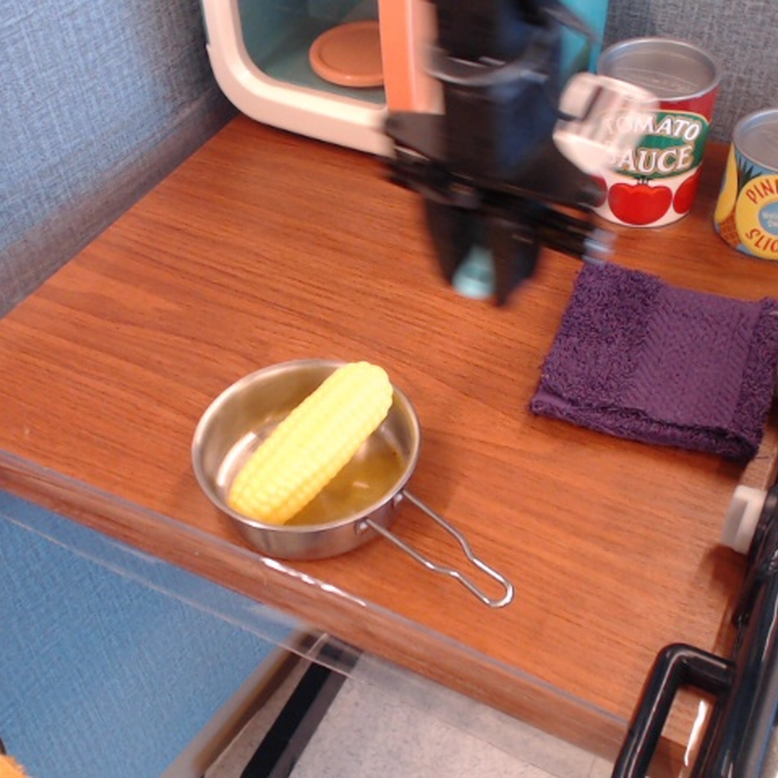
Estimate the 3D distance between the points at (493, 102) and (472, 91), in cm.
1.1
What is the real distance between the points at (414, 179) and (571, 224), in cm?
7.2
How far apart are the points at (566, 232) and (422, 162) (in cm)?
7.3
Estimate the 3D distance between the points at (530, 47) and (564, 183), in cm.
5.0
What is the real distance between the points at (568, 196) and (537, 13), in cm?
6.6
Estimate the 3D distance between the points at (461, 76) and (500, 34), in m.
0.02
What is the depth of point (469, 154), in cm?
36.7
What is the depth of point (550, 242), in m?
0.38
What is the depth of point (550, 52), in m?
0.35
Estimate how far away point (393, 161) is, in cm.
40.9
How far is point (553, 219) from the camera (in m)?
0.38
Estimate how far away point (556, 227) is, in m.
0.38
